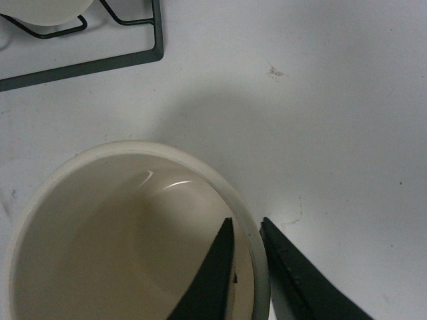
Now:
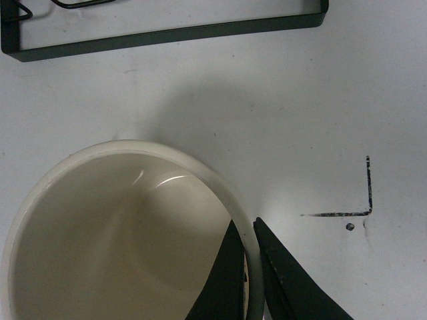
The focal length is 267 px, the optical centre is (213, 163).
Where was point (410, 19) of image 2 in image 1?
[235, 52]
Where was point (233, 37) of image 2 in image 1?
[92, 78]
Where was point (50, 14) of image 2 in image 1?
out of view
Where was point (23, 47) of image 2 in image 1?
out of view
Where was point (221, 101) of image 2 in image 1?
[82, 135]
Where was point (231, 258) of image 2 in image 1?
on the gripper
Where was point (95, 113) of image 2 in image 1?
out of view
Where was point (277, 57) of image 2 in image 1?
[128, 93]
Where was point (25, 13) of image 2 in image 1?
out of view
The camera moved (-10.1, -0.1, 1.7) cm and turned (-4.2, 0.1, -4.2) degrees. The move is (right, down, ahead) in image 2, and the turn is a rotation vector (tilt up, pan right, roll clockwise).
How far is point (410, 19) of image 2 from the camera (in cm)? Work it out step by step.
Match in image 1: (235, 52)
Lens distortion: small
With the camera's turn undone = (235, 52) rotated by (4.2, -0.1, 4.2) degrees = (244, 30)
Disparity in x = 244 - 410 = -166 px
Pixels from centre = 244 - 213 = 31 px
Depth = (focal length × move right - pixels from centre × move ahead) / disparity = (267 × (-10.1) - 31 × 1.7) / (-166) = (-2696.7 - 52.7) / (-166) = -2749.4 / (-166) = 16.6 cm
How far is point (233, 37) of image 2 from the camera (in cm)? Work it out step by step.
Match in image 1: (92, 78)
Lens distortion: small
With the camera's turn undone = (92, 78) rotated by (4.2, -0.1, 4.2) degrees = (96, 47)
Disparity in x = 96 - 233 = -137 px
Pixels from centre = 96 - 213 = -117 px
Depth = (focal length × move right - pixels from centre × move ahead) / disparity = (267 × (-10.1) - (-117) × 1.7) / (-137) = (-2696.7 - (-198.9)) / (-137) = -2497.8 / (-137) = 18.2 cm
